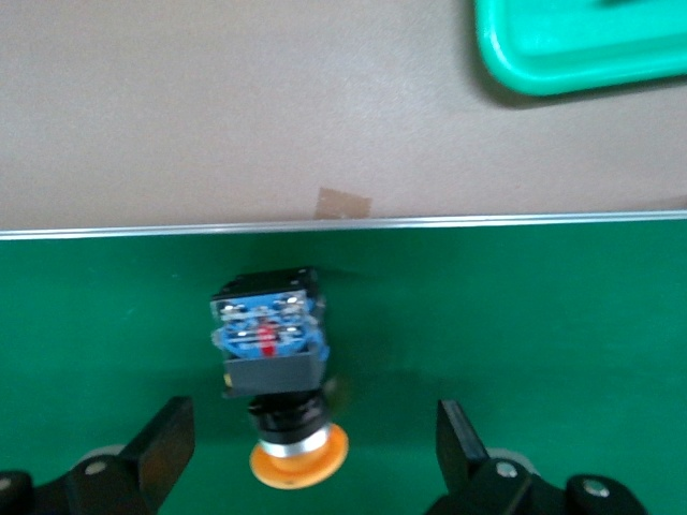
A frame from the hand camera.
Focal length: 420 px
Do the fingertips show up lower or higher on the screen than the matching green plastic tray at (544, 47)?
lower

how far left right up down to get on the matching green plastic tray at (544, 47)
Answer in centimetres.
right 11.1, up 16.0

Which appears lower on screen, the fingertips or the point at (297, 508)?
the point at (297, 508)

